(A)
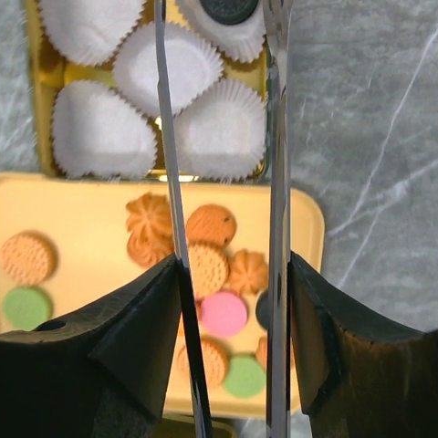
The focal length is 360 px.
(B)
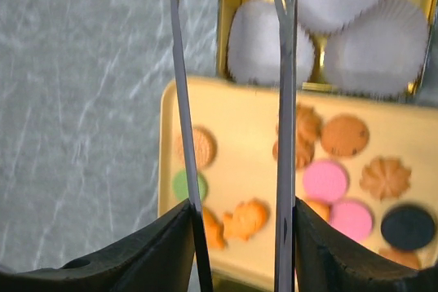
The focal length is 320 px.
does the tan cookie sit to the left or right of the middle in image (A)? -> Left
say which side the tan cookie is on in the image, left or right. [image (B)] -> Right
